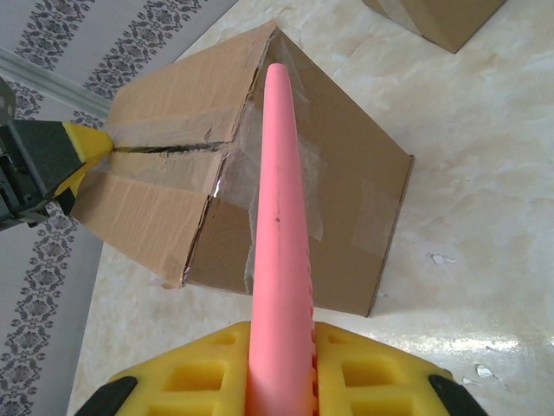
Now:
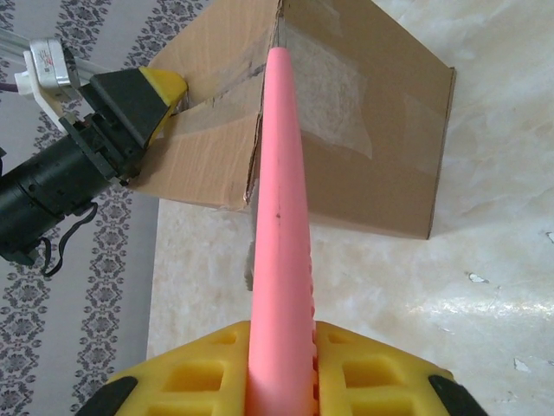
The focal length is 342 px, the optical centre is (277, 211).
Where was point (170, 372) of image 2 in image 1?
on the gripper
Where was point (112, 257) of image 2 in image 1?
[52, 269]
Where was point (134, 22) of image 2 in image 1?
[104, 41]
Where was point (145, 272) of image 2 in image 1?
[86, 287]
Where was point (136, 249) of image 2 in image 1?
[79, 262]
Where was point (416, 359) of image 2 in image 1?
on the gripper
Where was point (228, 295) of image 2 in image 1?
[167, 310]
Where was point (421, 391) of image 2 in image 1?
on the gripper
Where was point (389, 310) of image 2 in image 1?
hidden
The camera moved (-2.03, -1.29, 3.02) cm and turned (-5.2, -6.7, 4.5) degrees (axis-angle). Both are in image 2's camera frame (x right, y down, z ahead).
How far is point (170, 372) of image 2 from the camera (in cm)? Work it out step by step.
Same point in image 1: it moves with the camera, so can't triangulate
Estimated depth: about 6.7 cm
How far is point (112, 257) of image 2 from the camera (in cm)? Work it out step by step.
Same point in image 1: (52, 269)
Lens distortion: small
With the camera's turn undone = (52, 269) rotated by (5.2, 6.7, -4.5) degrees = (111, 249)
Disparity in y = 249 - 257 = -8 px, too small to triangulate
Estimated depth: about 73.4 cm
